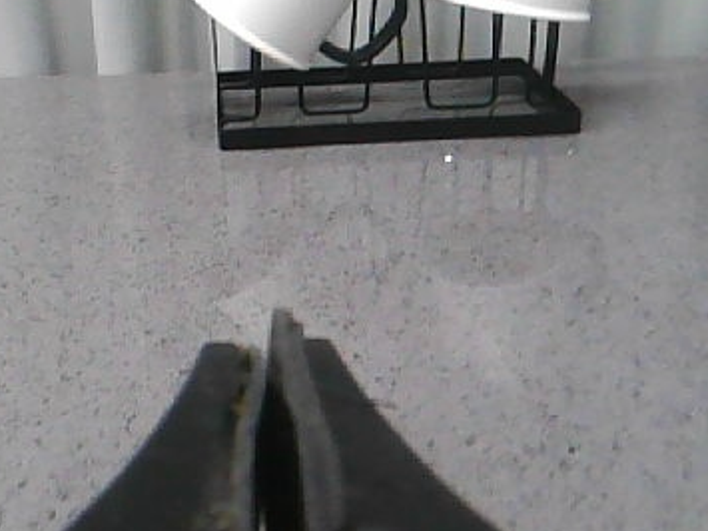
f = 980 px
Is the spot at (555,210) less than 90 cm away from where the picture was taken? Yes
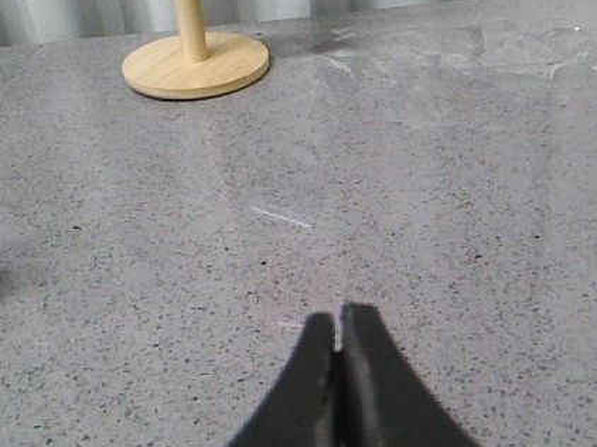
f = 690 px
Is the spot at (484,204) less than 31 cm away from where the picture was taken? No
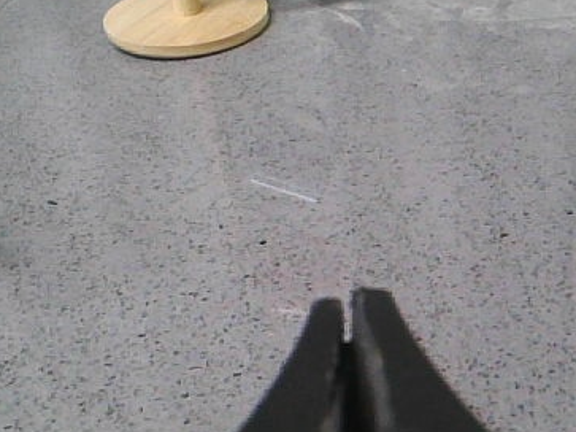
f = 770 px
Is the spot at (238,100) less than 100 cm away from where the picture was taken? Yes
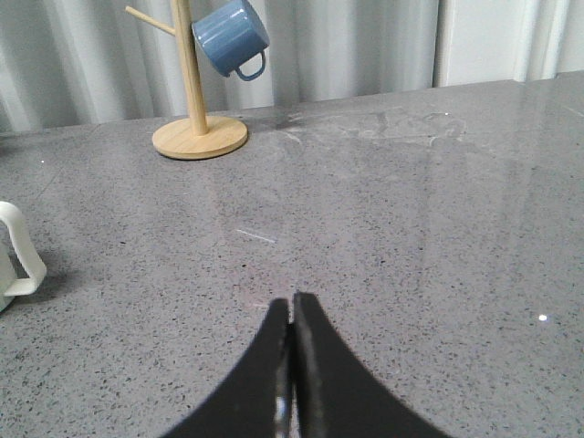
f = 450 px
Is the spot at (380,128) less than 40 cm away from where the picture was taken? No
